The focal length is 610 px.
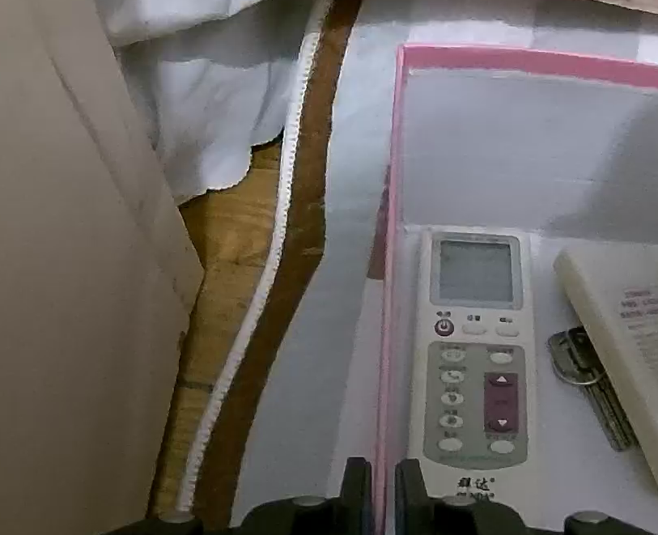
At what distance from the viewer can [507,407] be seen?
0.729 ft

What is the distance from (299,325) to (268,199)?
8.4cm

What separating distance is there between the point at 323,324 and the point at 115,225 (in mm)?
105

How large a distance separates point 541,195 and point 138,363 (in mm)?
189

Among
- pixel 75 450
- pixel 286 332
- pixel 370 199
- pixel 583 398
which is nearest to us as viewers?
pixel 75 450

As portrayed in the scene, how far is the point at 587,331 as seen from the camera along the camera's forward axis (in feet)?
0.769

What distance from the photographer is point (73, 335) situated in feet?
0.590

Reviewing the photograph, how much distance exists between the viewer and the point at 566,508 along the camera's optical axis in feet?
0.690

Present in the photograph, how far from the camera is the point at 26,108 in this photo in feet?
0.488

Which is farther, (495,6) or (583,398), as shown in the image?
(495,6)

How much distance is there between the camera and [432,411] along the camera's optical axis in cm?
22.4

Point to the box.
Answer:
[392, 354]

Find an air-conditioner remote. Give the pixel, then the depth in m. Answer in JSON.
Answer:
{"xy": [476, 359], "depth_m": 0.235}

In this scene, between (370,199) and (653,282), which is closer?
(653,282)

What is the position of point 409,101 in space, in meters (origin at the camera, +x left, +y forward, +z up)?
(-0.031, 0.232, 0.066)

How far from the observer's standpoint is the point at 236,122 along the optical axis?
12.53 inches

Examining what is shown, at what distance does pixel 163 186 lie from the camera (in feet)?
0.796

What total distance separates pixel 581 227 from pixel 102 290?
0.714 ft

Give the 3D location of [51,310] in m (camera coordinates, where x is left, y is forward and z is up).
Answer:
(0.084, 0.168, -0.011)
